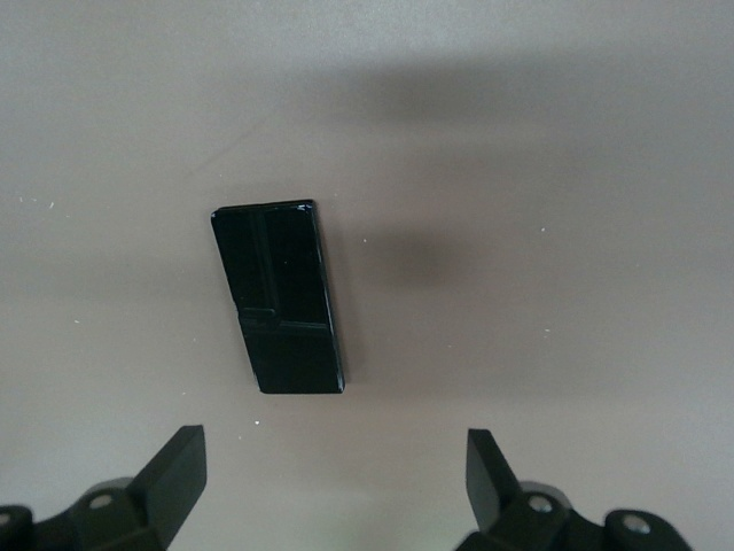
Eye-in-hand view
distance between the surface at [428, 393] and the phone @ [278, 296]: 5.7 inches.
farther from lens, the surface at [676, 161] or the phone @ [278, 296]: The phone @ [278, 296].
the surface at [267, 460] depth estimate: 16.5 inches.
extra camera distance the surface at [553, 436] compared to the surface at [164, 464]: 9.8 inches.
